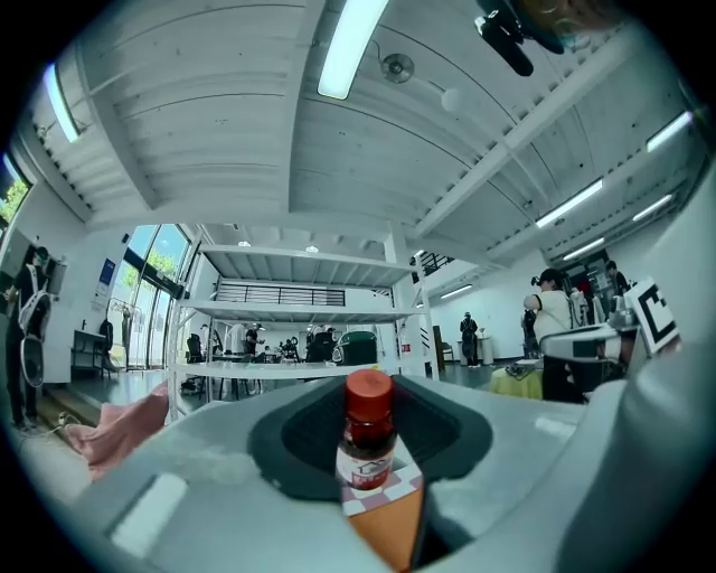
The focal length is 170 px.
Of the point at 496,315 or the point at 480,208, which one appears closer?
the point at 480,208

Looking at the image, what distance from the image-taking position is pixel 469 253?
2.91 meters

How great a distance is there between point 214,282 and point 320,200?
23.777 feet

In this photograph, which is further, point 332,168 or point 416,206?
point 416,206

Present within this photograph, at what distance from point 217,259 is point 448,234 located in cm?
315.4

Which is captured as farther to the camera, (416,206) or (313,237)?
(313,237)

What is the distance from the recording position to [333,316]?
1417mm

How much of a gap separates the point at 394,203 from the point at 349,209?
596mm

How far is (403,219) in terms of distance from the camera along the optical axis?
92.50 inches

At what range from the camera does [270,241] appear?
6654 mm

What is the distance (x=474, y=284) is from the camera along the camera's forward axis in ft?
14.25

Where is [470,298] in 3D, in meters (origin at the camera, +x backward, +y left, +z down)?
(-4.432, -3.138, 0.210)

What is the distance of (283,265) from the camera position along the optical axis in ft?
4.41

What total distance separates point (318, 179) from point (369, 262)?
114.6cm

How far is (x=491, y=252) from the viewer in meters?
2.99

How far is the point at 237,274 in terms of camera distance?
4.650 ft

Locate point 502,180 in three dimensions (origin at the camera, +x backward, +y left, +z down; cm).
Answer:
(-151.1, -174.3, -137.4)
